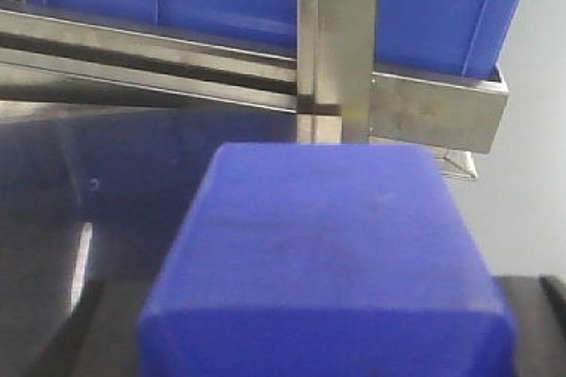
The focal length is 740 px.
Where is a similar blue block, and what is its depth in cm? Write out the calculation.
Location: (327, 324)
Opposite edges: (140, 326), (513, 326)
Apparent span = 513 - 140 = 373 px
Real span ~ 3.9 cm
Depth = focal length * real span / apparent span = 740 * 3.9 / 373 = 7.7 cm
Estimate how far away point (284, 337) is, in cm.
7.7
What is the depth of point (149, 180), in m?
0.53
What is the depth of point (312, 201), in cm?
10.9
